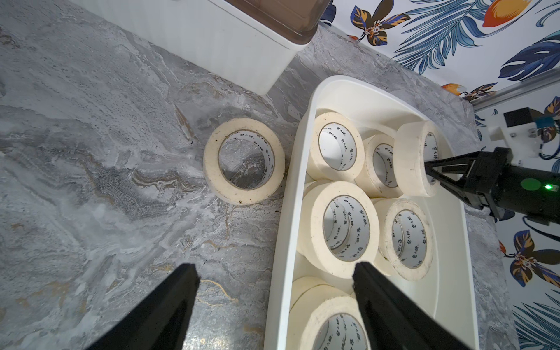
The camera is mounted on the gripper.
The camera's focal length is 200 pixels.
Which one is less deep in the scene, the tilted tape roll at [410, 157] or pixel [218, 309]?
That would be pixel [218, 309].
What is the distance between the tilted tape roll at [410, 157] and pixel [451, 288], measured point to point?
I get 22.2 cm.
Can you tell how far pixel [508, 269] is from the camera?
It's about 51.3 cm away.
